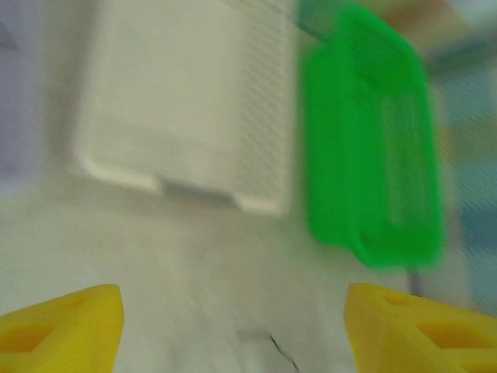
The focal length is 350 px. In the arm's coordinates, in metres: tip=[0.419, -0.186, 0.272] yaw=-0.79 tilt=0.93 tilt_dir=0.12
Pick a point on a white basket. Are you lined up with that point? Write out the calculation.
White basket: pixel (187, 95)
Where the gripper would land if it went straight down: (36, 270)
Error right in the image ≈ 0.135 m
Error up in the image ≈ 0.192 m
Image right, in the arm's axes = (cos(yaw), sin(yaw)) = (cos(-0.79), sin(-0.79)) = (0.704, -0.710)
Image up, in the arm's axes = (-sin(yaw), cos(yaw)) = (0.710, 0.704)
Move = error right × image right + error up × image up = 0.135 × (0.704, -0.710) + 0.192 × (0.710, 0.704) = (0.231, 0.039) m
New position = tip + move = (0.419, -0.186) + (0.231, 0.039) = (0.650, -0.147) m
Distance to move = √(0.231² + 0.039²) = 0.234 m
Lined up (within 0.02 m)? 0.234 ≥ 0.02, so no
